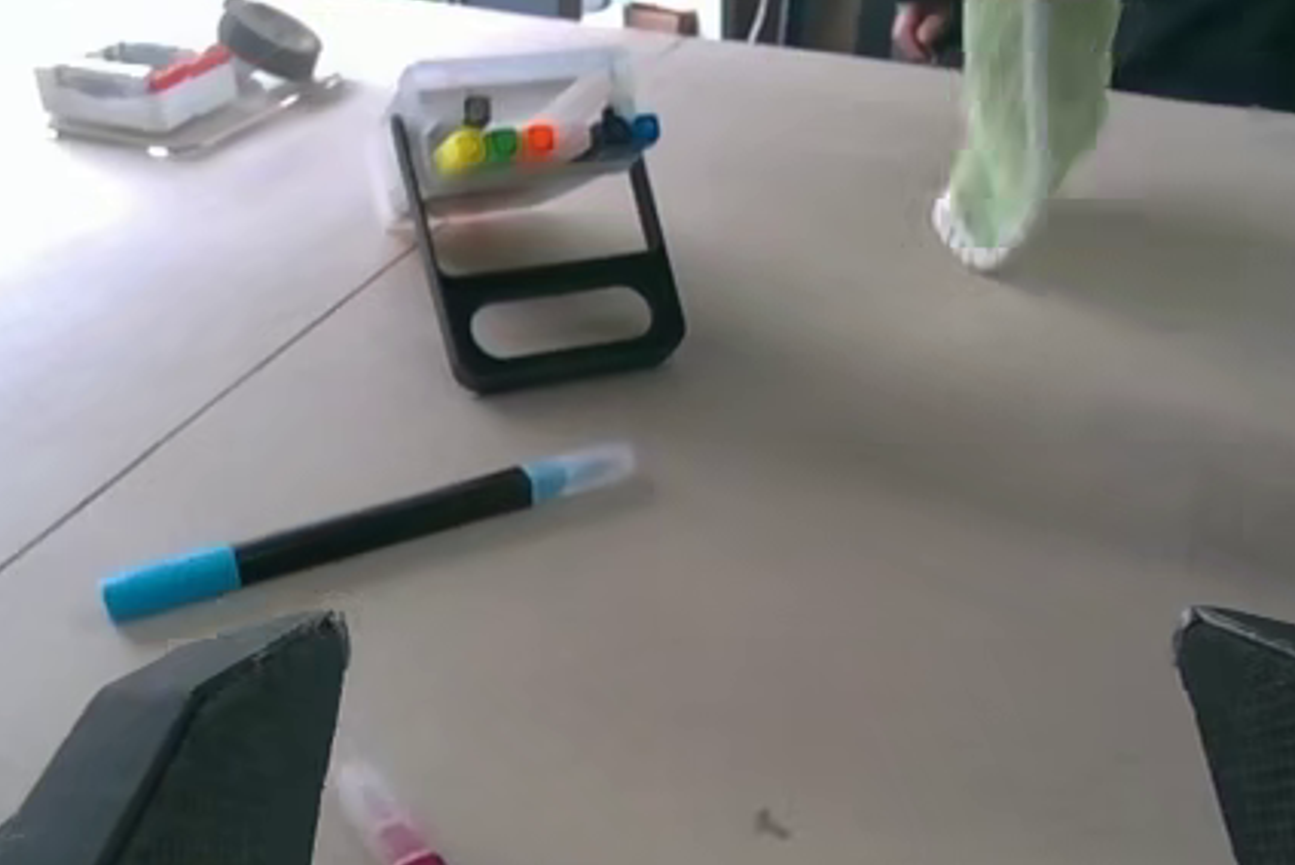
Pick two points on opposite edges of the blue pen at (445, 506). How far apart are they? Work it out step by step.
True span ≈ 14.3 cm
Edge pixels: (106, 601), (630, 455)
Apparent span = √((630 - 106)² + (601 - 455)²) = 544 px
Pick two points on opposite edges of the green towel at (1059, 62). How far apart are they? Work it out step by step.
True span ≈ 4.9 cm
Edge pixels: (966, 47), (1111, 71)
Apparent span = √((1111 - 966)² + (71 - 47)²) = 147 px
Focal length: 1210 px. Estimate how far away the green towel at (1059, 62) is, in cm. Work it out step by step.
Distance from the camera = focal length · true span / apparent span = 1210 · 4.9 / 147 = 40.3 cm
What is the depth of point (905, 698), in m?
0.27
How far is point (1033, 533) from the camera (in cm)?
32.4
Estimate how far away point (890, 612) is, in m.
0.29
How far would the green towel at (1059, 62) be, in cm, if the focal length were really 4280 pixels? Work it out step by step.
Distance from the camera = focal length · true span / apparent span = 4280 · 4.9 / 147 = 142.7 cm
